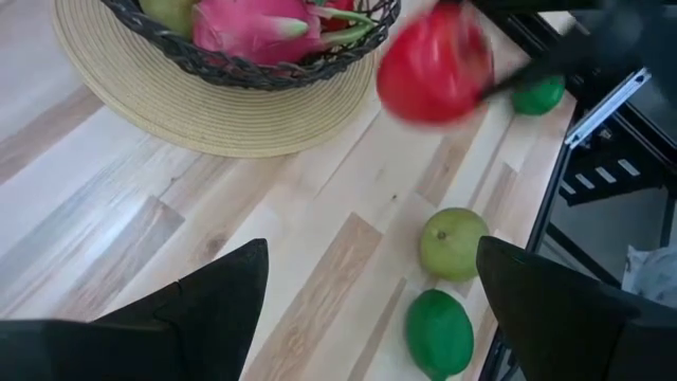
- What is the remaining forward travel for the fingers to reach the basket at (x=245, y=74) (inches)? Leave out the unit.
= 8.3
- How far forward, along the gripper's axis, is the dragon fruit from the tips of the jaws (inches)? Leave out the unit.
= 8.8
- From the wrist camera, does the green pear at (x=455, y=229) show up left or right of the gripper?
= right
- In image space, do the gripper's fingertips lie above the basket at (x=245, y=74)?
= no
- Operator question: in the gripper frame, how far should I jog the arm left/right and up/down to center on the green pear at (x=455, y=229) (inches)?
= right: 4.3; down: 4.1
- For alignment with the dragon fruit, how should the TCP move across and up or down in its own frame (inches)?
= left: 3.0; up: 3.4
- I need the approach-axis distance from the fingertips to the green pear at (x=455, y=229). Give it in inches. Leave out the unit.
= 9.2
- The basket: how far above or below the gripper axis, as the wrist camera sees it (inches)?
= up: 2.0
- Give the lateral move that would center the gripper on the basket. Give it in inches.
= left: 3.7
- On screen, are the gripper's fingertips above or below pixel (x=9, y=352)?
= above
